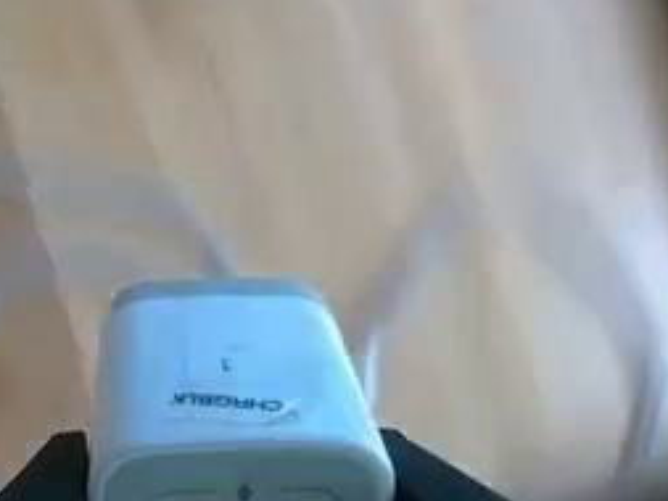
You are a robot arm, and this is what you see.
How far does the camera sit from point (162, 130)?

Point (162, 130) sits about 0.28 meters away.

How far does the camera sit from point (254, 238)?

Point (254, 238) sits about 0.29 meters away.

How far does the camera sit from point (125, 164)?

Point (125, 164) sits about 0.28 meters away.

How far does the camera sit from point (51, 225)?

Point (51, 225) sits about 0.26 meters away.

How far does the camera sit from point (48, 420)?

Point (48, 420) sits about 0.25 meters away.

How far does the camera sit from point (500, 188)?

Point (500, 188) sits about 0.34 meters away.

